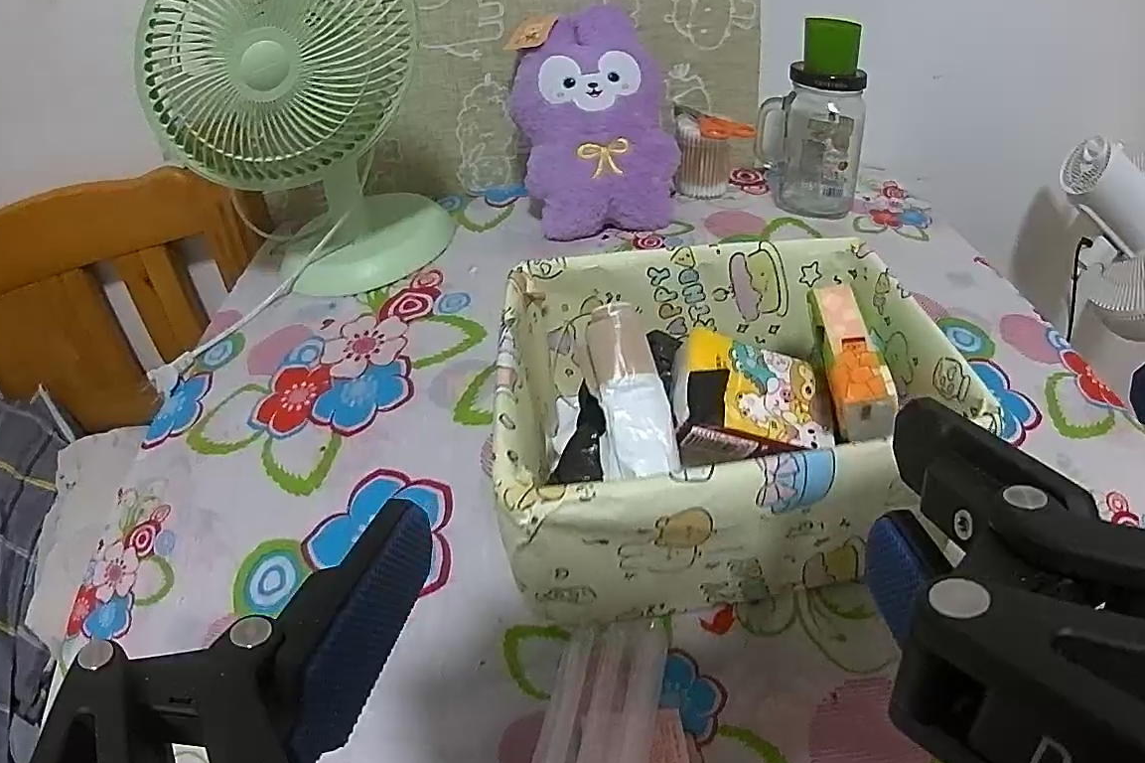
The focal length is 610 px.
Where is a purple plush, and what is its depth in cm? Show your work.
Pixel: (585, 96)
Opposite edges: (527, 138), (660, 109)
Size in the image = sqrt((660 - 527)**2 + (138 - 109)**2) = 136 px
True size ~ 12.1 cm
Distance from the camera = focal length * true size / size in the image = 610 * 12.1 / 136 = 54.3 cm
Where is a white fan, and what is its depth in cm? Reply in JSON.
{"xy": [1131, 195], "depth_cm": 55.3}
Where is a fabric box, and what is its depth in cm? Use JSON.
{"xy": [739, 532], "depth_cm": 20.6}
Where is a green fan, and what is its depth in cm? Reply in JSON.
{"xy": [276, 43], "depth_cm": 30.6}
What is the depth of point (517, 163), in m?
0.62
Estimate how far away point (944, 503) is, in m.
0.09
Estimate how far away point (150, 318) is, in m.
0.59
